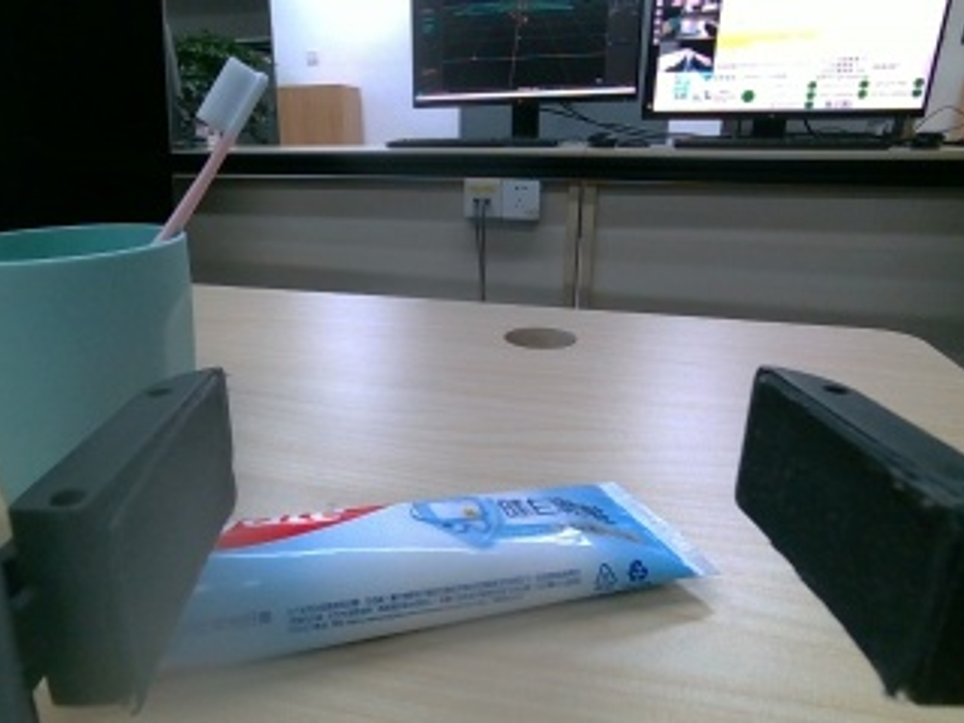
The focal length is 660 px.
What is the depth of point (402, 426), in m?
0.322
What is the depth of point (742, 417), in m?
0.326
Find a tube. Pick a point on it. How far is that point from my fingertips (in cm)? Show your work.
Where the fingertips would meet: pixel (481, 398), depth ≈ 11.2 cm
Tube: pixel (441, 561), depth ≈ 18.3 cm
Forward = object depth − fingertip depth = 18.3 − 11.2 = 7.1 cm
Right of the fingertips ≈ -0.6 cm
Down from the fingertips ≈ 5.0 cm
Total distance = √(forward² + right² + down²) = √(7.1² + (-0.6)² + 5.0²) = 8.7 cm
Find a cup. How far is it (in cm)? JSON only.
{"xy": [52, 338], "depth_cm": 20.6}
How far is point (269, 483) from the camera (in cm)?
27.1
